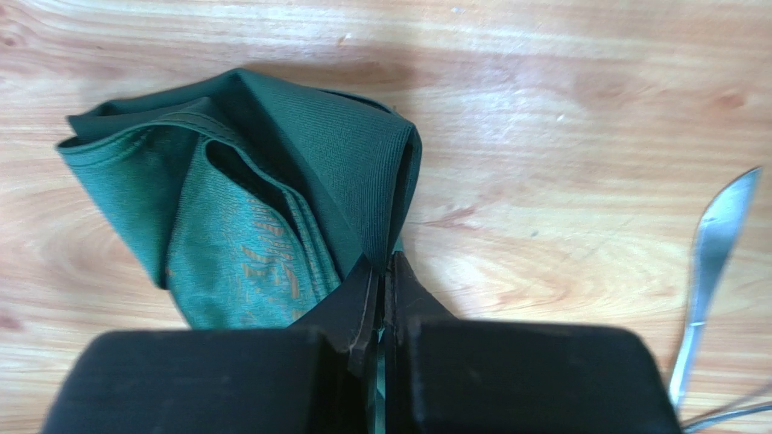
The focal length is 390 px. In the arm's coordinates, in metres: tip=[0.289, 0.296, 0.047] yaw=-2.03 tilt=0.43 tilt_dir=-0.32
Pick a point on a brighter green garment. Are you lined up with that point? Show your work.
Brighter green garment: pixel (245, 169)
Spot straight below the gripper: (384, 223)
Gap right in the image ≈ -0.059 m
Gap up in the image ≈ 0.028 m
Image right, in the arm's axes = (cos(yaw), sin(yaw)) = (cos(-2.03), sin(-2.03)) = (-0.443, -0.896)
Image up, in the arm's axes = (-sin(yaw), cos(yaw)) = (0.896, -0.443)
Move = gap right × image right + gap up × image up = -0.059 × (-0.443, -0.896) + 0.028 × (0.896, -0.443) = (0.051, 0.040) m
Target = tip + move = (0.289, 0.296) + (0.051, 0.040) = (0.340, 0.336) m
Distance to move = √(0.051² + 0.040²) = 0.065 m
Lined up (within 0.02 m)? 0.065 ≥ 0.02, so no
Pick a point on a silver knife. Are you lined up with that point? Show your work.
Silver knife: pixel (725, 214)
Spot straight below the gripper: (384, 223)
Gap right in the image ≈ 0.145 m
Gap up in the image ≈ 0.008 m
Image right, in the arm's axes = (cos(yaw), sin(yaw)) = (cos(-2.03), sin(-2.03)) = (-0.443, -0.896)
Image up, in the arm's axes = (-sin(yaw), cos(yaw)) = (0.896, -0.443)
Move = gap right × image right + gap up × image up = 0.145 × (-0.443, -0.896) + 0.008 × (0.896, -0.443) = (-0.057, -0.133) m
Target = tip + move = (0.289, 0.296) + (-0.057, -0.133) = (0.232, 0.163) m
Distance to move = √((-0.057)² + (-0.133)²) = 0.145 m
Lined up (within 0.02 m)? 0.145 ≥ 0.02, so no
